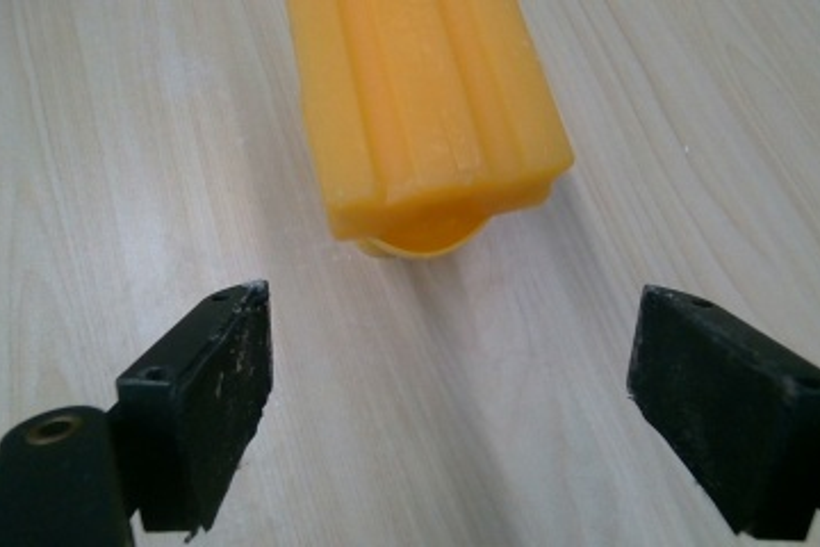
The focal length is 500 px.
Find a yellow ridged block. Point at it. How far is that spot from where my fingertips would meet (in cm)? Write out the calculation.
Where the fingertips would meet: pixel (441, 302), depth ≈ 11.2 cm
Yellow ridged block: pixel (440, 147), depth ≈ 13.6 cm
Ahead = object depth − fingertip depth = 13.6 − 11.2 = 2.4 cm
Right of the fingertips ≈ 0.2 cm
Down from the fingertips ≈ -4.1 cm
Total distance = √(ahead² + right² + down²) = √(2.4² + 0.2² + (-4.1)²) = 4.8 cm
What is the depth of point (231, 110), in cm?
23.5
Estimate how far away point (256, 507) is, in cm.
18.7
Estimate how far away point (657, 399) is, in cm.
9.0
